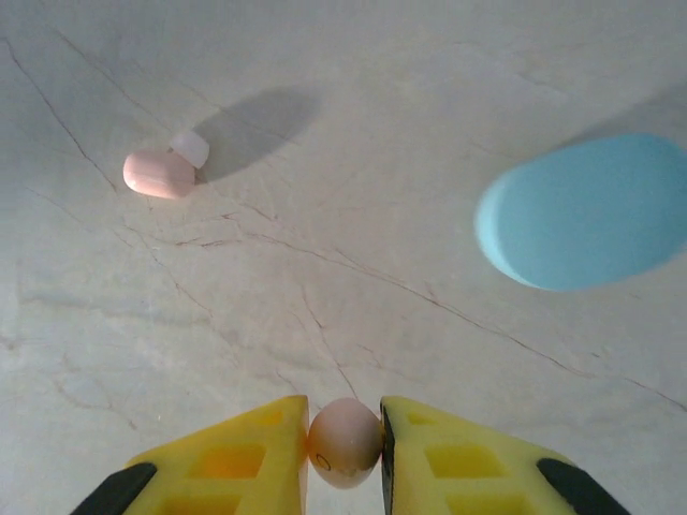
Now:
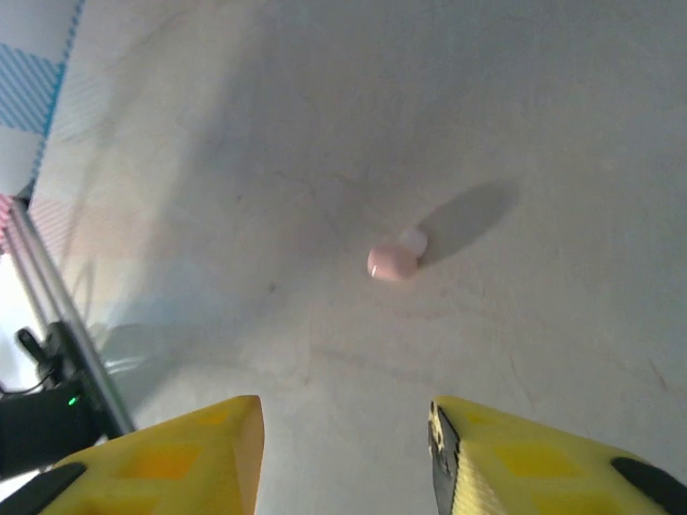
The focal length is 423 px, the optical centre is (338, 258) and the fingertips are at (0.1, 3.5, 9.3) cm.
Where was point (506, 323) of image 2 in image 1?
[299, 251]
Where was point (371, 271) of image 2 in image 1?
[130, 184]
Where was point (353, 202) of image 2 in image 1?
[94, 83]
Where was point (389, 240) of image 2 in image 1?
[154, 144]
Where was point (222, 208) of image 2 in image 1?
out of view
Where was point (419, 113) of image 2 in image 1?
out of view
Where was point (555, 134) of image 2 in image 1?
[361, 44]
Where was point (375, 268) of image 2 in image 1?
[135, 180]
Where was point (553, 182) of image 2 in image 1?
[355, 99]
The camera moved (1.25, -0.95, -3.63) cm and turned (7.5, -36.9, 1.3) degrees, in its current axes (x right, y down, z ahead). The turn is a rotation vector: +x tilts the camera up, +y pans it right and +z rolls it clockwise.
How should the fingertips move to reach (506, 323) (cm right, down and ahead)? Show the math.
In image 1: (299, 251)
Lens distortion: small
With the camera's turn undone = (299, 251) rotated by (-7.5, 36.9, -1.3) degrees = (600, 310)
Disparity in x = 600 - 506 = 94 px
Pixels from centre = 600 - 338 = 262 px
Depth = (focal length * move right - pixels from centre * move ahead) / disparity = (423 * 1.25 - 262 * (-3.63)) / 94 = (528.75 - (-951.06)) / 94 = 1479.81 / 94 = 15.7 cm
Right of the camera = (x - centre x) * depth / focal length = (506 - 338) * 15.7 / 423 = 6.2 cm
Down from the camera = (y - centre y) * depth / focal length = (323 - 258) * 15.7 / 423 = 2.4 cm
From the fingertips = (right, down, depth) - fingertips = (6.2, 2.4, 15.7) - (0.1, 3.5, 9.3) = (6.1, -1.1, 6.4) cm
Between the fingers? no
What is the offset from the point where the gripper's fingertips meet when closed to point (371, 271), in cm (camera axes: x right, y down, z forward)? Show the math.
In image 1: (130, 184)
Lens distortion: small
With the camera's turn undone = (130, 184) rotated by (-7.5, 36.9, -1.3) degrees = (418, 247)
Disparity in x = 418 - 371 = 47 px
Pixels from centre = 418 - 338 = 80 px
Depth = (focal length * move right - pixels from centre * move ahead) / disparity = (423 * 1.25 - 80 * (-3.63)) / 47 = (528.75 - (-290.4)) / 47 = 819.15 / 47 = 17.4 cm
Right of the camera = (x - centre x) * depth / focal length = (371 - 338) * 17.4 / 423 = 1.4 cm
Down from the camera = (y - centre y) * depth / focal length = (271 - 258) * 17.4 / 423 = 0.5 cm
From the fingertips = (right, down, depth) - fingertips = (1.4, 0.5, 17.4) - (0.1, 3.5, 9.3) = (1.3, -3.0, 8.1) cm
Between the fingers? no
